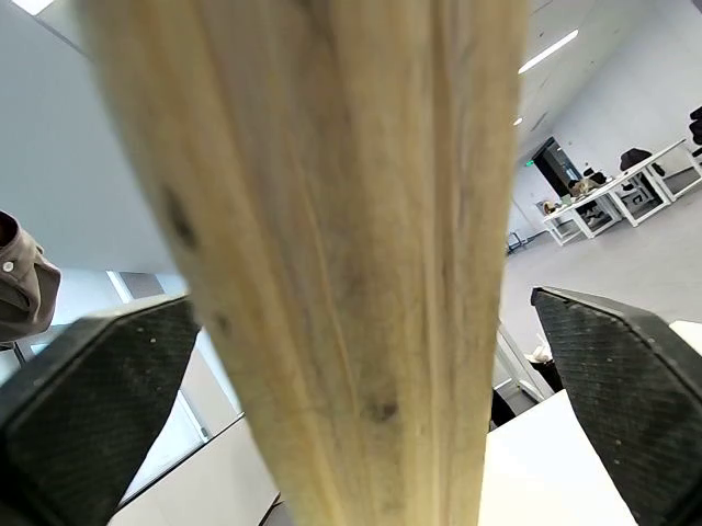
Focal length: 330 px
**Looking at this photo, what's the depth of the spot at [581, 388]?
A: 1.9 cm
B: 0.9 cm
C: 7.7 cm
D: 3.8 cm**
C

**Estimate the distance that separates the spot at [124, 20] and the spot at [581, 388].
A: 6.1 cm
B: 12.5 cm**
B

**Distance of the spot at [225, 27] from the lens?
A: 6.4 cm
B: 3.4 cm**
A

**What's the range from the camera to the spot at [150, 32]?
A: 9.7 cm
B: 6.5 cm**
B

**For this image, determine the depth of the spot at [124, 20].
A: 3.5 cm
B: 6.5 cm**
B

**Has the spot at [110, 36] got more than 3 cm of space between it and the camera?
A: Yes
B: No**
A

